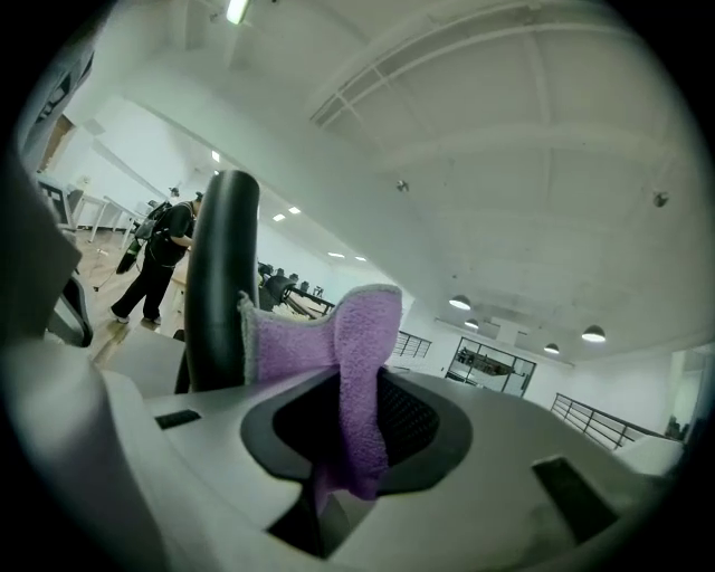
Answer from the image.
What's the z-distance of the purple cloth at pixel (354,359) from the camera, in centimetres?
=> ~9.5 cm.
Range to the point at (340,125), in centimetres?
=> ~206.1 cm.
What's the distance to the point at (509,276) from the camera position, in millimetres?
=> ~3194 mm.
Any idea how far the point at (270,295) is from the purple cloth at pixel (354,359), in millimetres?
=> ~1267 mm.
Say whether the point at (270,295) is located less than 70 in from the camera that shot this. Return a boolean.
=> True
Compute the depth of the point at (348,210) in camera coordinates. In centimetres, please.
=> ~287.6 cm.
